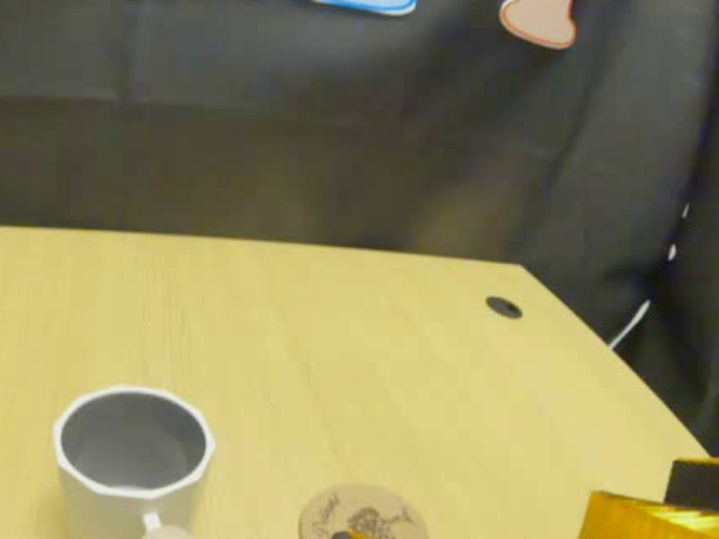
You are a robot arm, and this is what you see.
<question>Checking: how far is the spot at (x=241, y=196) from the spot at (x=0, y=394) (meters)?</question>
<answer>0.382 m</answer>
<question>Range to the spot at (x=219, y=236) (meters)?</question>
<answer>0.631 m</answer>
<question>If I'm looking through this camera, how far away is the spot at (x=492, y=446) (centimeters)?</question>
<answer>42.9 cm</answer>
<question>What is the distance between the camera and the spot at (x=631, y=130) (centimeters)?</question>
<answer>69.3 cm</answer>
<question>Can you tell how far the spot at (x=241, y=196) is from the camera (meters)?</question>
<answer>0.612 m</answer>
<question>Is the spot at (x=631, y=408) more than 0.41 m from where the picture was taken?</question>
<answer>yes</answer>
